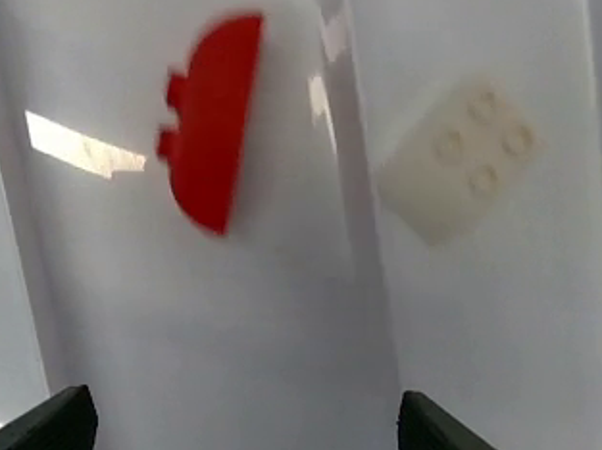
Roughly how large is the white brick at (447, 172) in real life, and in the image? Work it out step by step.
True size ≈ 5.3 cm
Edges: (404, 220), (512, 103)
Apparent size = √((512 − 404)² + (220 − 103)²) = 159 px
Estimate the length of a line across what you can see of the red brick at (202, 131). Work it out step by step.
True size ≈ 5.7 cm
Edges: (187, 216), (223, 17)
Apparent size = √((223 − 187)² + (216 − 17)²) = 202 px
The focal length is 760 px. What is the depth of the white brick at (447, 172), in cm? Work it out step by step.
Distance = focal length × true size / apparent size = 760 × 5.3 / 159 = 25.3 cm
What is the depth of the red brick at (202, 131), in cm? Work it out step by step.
Distance = focal length × true size / apparent size = 760 × 5.7 / 202 = 21.4 cm
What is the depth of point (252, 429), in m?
0.259
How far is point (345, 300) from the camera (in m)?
0.256
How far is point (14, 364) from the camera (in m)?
0.245
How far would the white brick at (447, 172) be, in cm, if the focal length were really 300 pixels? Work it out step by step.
Distance = focal length × true size / apparent size = 300 × 5.3 / 159 = 10.0 cm
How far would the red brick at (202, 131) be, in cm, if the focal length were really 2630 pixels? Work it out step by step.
Distance = focal length × true size / apparent size = 2630 × 5.7 / 202 = 74.2 cm
